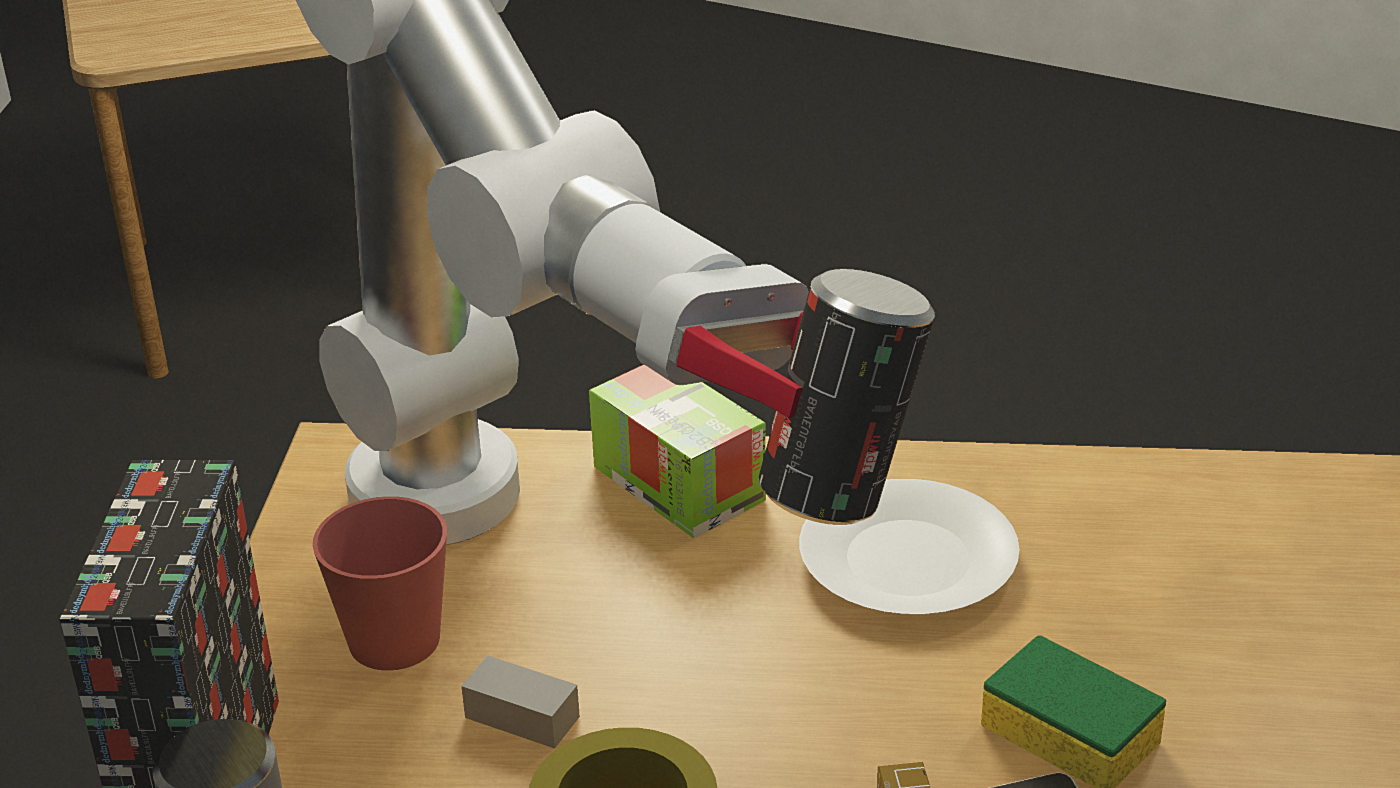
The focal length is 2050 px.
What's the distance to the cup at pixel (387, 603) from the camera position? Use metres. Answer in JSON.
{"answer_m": 1.31}
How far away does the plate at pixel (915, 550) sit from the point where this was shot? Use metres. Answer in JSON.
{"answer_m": 1.44}
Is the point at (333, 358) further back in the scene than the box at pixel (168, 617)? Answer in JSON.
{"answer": true}
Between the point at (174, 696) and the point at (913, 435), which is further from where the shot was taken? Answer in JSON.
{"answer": "point at (913, 435)"}
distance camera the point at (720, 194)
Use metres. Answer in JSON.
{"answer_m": 3.20}
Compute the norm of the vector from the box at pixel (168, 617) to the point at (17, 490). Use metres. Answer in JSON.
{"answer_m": 1.60}
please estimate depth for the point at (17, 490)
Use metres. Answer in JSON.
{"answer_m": 2.59}
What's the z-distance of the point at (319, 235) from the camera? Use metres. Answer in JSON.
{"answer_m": 3.12}
